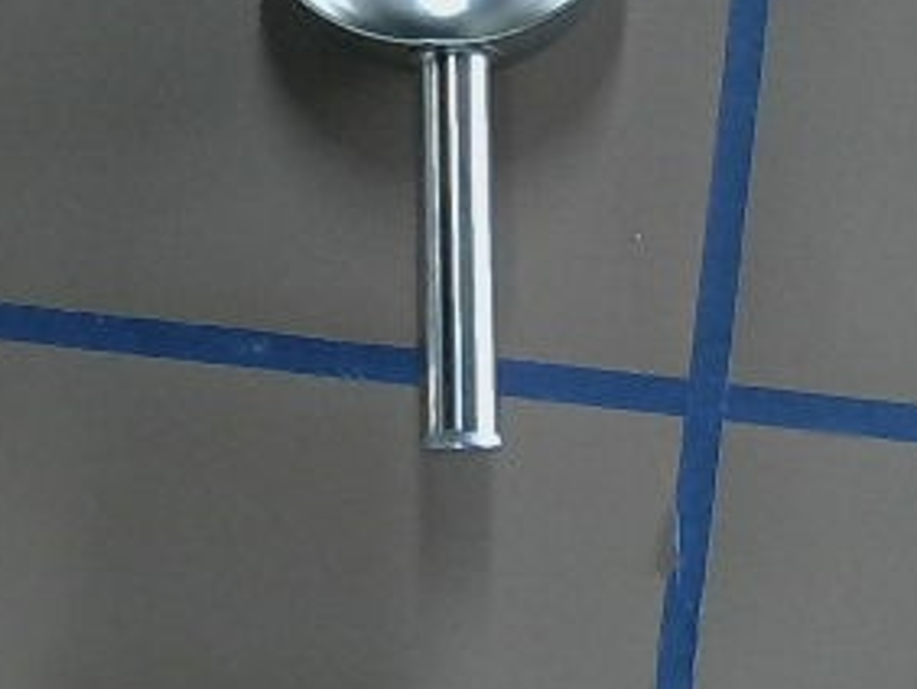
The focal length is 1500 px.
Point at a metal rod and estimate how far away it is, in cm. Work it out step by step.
Position in the image: (456, 76)
Edge pixels: (458, 50), (461, 449)
Span in pixels = √((461 − 458)² + (449 − 50)²) = 399 px
Physical span ≈ 9.5 cm
Distance from the camera = focal length × physical span / span in pixels = 1500 × 9.5 / 399 = 35.7 cm
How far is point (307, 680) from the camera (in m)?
0.391
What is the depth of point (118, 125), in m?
0.402
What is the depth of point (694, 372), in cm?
39.4
